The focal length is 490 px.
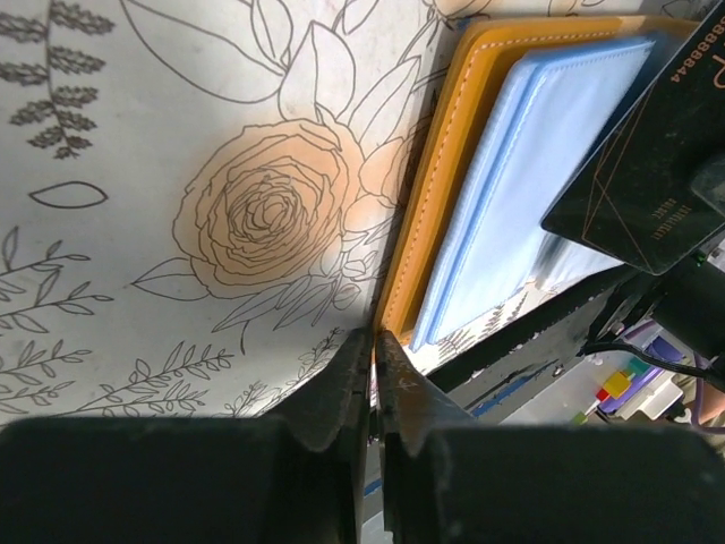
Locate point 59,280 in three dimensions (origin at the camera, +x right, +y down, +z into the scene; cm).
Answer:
(-4.8, 0.1, 7.8)

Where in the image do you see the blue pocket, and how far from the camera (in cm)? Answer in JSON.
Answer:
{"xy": [556, 147], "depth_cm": 13.1}

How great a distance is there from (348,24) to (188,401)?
91 millimetres

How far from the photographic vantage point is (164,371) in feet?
0.350

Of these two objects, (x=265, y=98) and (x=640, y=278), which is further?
(x=640, y=278)

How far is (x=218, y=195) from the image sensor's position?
86 millimetres

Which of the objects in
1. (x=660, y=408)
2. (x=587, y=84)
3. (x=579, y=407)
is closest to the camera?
(x=587, y=84)

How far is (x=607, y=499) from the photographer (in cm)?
3.0

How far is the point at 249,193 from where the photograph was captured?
0.089m

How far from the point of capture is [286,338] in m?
0.127

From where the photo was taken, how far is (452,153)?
10.9 centimetres

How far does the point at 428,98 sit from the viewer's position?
10.2cm

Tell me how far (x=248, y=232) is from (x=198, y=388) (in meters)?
0.045

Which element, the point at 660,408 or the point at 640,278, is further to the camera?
the point at 660,408

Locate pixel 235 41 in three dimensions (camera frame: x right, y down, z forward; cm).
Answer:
(-1.8, -3.3, 7.0)

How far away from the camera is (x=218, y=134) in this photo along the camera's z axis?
0.257 ft

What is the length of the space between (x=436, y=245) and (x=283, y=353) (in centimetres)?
5.0
